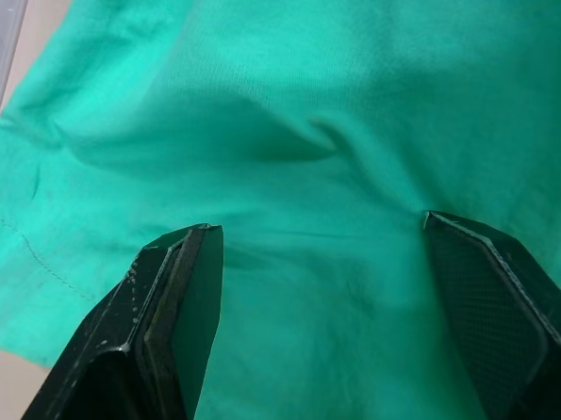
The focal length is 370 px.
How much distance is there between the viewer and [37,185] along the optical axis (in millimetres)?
152

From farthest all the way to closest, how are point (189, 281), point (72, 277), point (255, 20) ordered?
point (72, 277) → point (255, 20) → point (189, 281)

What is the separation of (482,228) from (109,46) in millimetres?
145

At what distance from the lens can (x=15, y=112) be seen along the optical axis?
0.519ft

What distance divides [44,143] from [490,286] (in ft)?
0.546

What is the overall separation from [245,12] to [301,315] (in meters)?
0.080

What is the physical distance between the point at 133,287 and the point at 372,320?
0.058 m

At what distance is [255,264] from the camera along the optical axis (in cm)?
10.7

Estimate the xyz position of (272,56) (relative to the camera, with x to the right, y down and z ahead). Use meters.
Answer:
(-0.002, -0.037, 0.091)

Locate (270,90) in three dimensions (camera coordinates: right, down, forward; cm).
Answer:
(-0.2, -2.9, 9.1)

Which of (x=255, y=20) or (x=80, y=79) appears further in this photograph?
(x=80, y=79)

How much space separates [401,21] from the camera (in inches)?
3.21

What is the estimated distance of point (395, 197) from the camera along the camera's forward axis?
0.093 m

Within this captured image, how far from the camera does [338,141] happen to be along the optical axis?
3.67 inches

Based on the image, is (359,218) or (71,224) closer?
(359,218)

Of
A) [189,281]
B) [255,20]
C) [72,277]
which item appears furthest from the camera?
[72,277]

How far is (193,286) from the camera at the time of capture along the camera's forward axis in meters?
0.071

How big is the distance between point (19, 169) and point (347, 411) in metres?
0.158

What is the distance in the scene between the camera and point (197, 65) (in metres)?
0.094

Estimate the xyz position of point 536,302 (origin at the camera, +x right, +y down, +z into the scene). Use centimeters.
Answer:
(4.1, 1.5, 5.9)

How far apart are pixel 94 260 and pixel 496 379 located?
0.409 feet

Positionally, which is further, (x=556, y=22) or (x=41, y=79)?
(x=41, y=79)

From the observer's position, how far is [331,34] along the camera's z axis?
0.290ft
